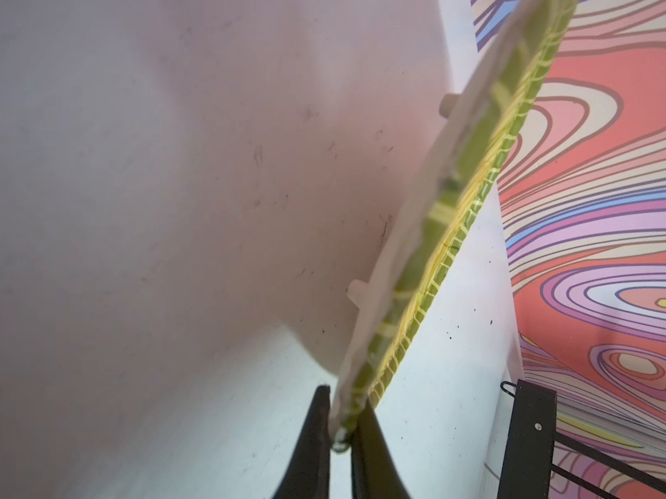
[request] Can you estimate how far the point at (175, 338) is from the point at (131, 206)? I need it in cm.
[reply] Looks like 3.7 centimetres.
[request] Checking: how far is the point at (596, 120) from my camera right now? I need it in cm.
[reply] Approximately 27.4 centimetres.
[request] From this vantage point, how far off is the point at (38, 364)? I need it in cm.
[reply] I'd say 6.3 centimetres.
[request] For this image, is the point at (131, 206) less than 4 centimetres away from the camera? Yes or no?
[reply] no
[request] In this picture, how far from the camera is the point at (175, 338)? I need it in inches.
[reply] 3.3 inches, roughly.
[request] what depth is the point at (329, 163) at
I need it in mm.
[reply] Maybe 123 millimetres.
